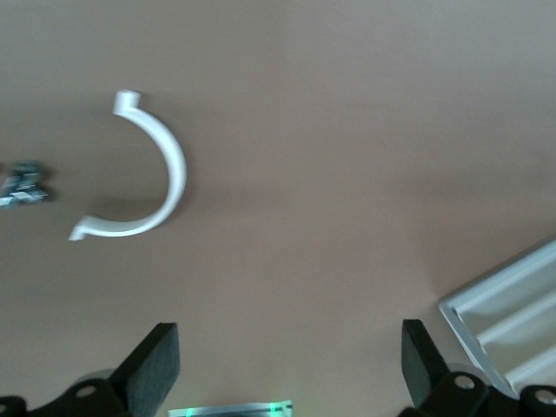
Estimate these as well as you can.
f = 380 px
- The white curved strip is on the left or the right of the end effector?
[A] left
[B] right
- A
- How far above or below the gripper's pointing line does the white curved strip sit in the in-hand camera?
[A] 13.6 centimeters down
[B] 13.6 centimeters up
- B
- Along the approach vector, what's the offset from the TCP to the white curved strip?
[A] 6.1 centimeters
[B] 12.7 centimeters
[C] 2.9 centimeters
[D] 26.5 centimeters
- D
